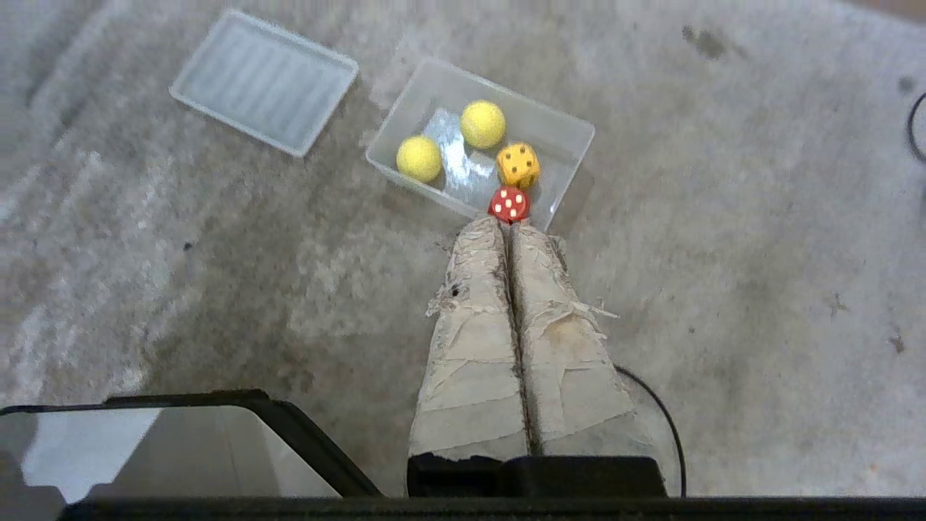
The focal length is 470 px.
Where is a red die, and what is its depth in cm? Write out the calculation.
Position in the image: (509, 207)
Opposite edges: (493, 196), (528, 213)
Apparent size = sqrt((528 - 493)**2 + (213 - 196)**2) = 39 px
Physical size ~ 5.2 cm
Distance = focal length * physical size / apparent size = 470 * 5.2 / 39 = 62.7 cm
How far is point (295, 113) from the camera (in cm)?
73.9
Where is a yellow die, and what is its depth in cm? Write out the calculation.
Position in the image: (519, 165)
Opposite edges: (514, 143), (523, 188)
Apparent size = sqrt((523 - 514)**2 + (188 - 143)**2) = 46 px
Physical size ~ 6.3 cm
Distance = focal length * physical size / apparent size = 470 * 6.3 / 46 = 64.4 cm
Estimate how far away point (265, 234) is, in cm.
69.7
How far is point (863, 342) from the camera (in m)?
0.603
